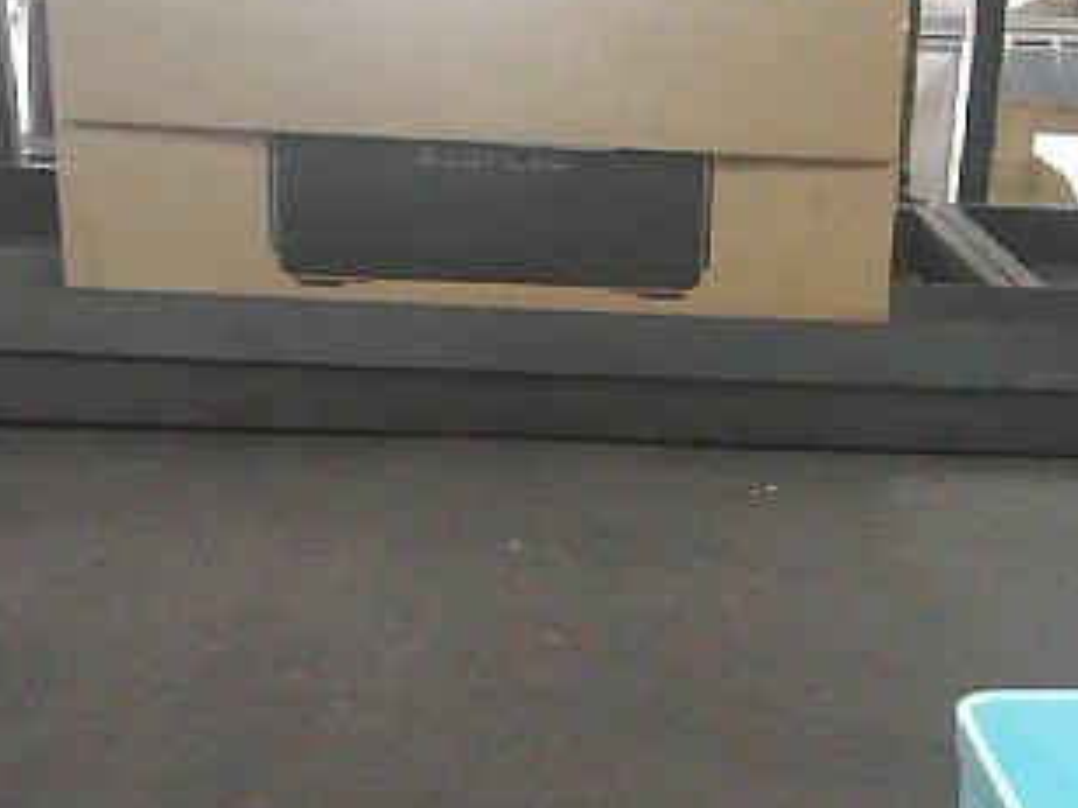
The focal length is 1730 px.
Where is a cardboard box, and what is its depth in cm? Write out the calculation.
Pixel: (533, 103)
Endpoints: (58, 80), (901, 114)
Size in the image = √((901 − 58)² + (114 − 80)²) = 844 px
Real size ≈ 45.5 cm
Depth = focal length × real size ÷ size in the image = 1730 × 45.5 ÷ 844 = 93.3 cm
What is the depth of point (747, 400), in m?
0.992
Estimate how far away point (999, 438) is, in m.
1.015
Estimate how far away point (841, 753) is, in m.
0.670
